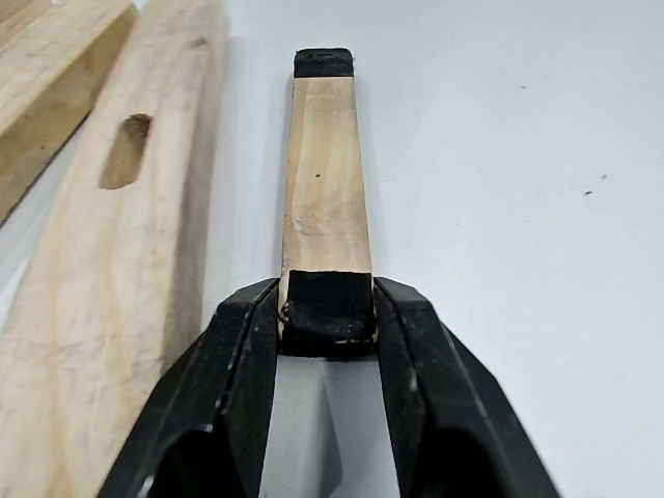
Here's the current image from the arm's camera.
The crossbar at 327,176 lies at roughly 117 mm from the camera.
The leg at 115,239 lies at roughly 93 mm from the camera.
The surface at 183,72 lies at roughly 133 mm from the camera.
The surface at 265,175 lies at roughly 137 mm from the camera.
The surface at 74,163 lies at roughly 110 mm from the camera.
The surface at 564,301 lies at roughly 107 mm from the camera.
